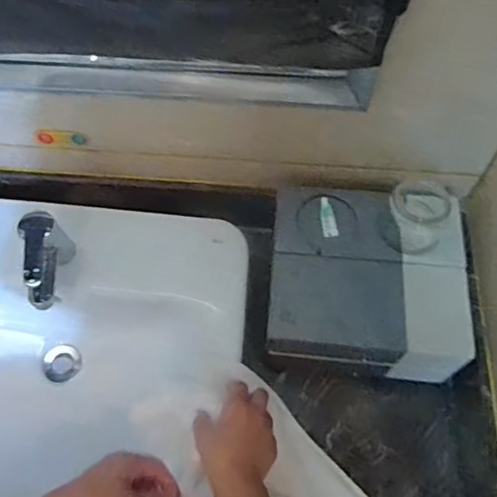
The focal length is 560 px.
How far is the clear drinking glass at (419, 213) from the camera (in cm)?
76.1
